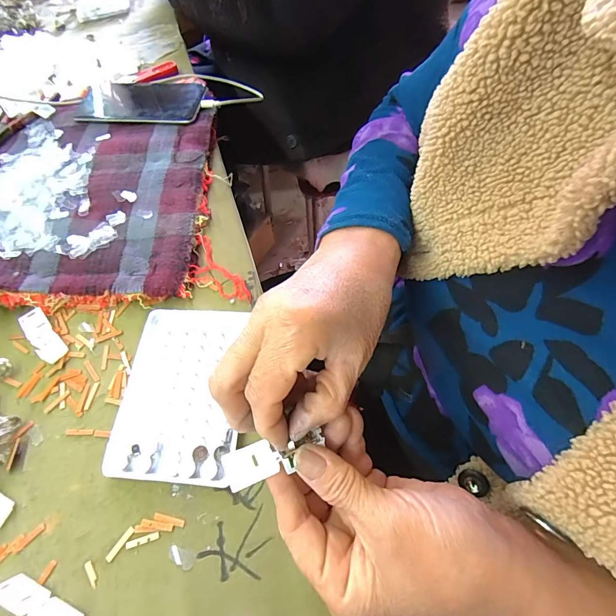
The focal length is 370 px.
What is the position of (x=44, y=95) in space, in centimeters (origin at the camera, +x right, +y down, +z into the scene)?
(-38.3, -31.0, 49.4)

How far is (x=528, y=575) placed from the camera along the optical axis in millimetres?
181

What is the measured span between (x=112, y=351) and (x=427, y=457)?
305 millimetres

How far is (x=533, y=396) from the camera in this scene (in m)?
0.223

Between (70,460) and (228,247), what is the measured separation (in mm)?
214

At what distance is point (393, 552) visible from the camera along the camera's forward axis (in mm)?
177

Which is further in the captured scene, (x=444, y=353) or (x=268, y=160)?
(x=268, y=160)

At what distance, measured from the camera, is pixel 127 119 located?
0.436 metres

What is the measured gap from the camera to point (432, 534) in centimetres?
17.8

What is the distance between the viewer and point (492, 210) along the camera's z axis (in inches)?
8.53

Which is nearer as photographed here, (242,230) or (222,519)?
(222,519)

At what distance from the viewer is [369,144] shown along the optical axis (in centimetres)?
31.1

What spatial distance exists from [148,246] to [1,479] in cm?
21.2

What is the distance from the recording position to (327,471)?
0.647 feet

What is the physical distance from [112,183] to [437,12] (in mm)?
656

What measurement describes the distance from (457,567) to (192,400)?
196mm

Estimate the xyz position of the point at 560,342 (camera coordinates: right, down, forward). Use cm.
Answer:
(14.2, 1.8, 21.7)

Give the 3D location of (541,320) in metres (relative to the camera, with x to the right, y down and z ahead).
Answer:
(0.135, 0.006, 0.221)

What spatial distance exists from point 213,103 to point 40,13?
57.6 centimetres

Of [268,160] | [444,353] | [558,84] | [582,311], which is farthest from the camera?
[268,160]

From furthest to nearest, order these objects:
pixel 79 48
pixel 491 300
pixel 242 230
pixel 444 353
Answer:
pixel 79 48 → pixel 242 230 → pixel 444 353 → pixel 491 300

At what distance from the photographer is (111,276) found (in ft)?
1.072

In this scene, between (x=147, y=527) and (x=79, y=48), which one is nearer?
(x=147, y=527)
